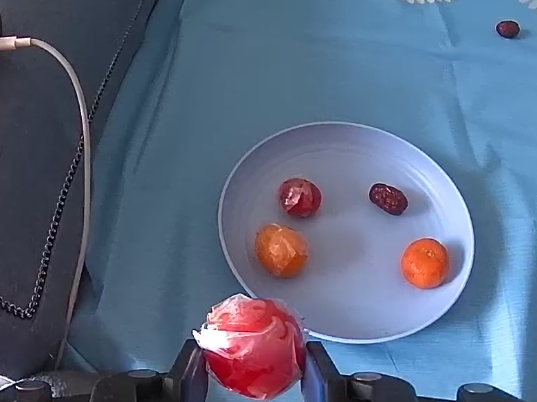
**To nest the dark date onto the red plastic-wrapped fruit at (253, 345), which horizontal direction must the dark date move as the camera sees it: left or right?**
Left.

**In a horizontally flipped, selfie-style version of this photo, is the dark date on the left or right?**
Left.

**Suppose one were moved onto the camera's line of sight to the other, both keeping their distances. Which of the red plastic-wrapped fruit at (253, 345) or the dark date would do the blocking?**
The red plastic-wrapped fruit.

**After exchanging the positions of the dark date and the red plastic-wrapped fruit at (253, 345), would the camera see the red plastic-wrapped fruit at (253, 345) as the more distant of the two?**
Yes.

